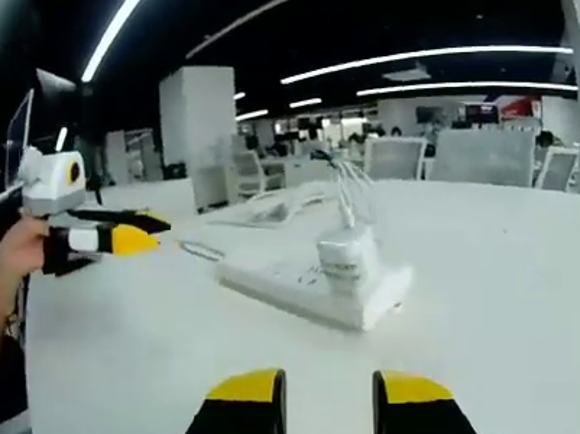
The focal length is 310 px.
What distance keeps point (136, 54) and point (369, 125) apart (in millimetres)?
3856

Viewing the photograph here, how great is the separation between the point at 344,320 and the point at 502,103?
5084 mm

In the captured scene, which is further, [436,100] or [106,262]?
[436,100]

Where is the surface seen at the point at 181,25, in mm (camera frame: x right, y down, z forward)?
(-1475, -2476, 3223)

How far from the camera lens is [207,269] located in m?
0.396

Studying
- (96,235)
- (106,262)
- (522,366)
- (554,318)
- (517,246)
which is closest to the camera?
(522,366)

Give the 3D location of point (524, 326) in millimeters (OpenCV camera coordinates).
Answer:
(188, 87, 182)

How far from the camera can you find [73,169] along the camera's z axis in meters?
0.284

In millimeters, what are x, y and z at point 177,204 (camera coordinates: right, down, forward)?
(-836, -100, 2157)

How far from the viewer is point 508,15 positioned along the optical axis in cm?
233.6

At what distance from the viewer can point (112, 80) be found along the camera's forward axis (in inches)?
169.85

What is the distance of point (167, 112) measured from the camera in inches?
189.89

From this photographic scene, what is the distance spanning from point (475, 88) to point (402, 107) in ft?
4.161

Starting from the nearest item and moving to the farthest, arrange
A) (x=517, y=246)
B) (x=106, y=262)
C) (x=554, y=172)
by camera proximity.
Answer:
(x=517, y=246) < (x=106, y=262) < (x=554, y=172)

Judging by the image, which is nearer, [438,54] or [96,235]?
[96,235]

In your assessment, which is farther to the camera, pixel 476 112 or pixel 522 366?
pixel 476 112

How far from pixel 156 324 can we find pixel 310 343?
0.506ft

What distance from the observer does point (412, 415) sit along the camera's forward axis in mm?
68

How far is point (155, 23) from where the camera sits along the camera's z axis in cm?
302.0

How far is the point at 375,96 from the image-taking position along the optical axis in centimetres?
460.7

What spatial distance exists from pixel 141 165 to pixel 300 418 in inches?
230.15

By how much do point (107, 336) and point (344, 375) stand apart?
9.03 inches

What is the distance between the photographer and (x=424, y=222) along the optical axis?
0.502 m
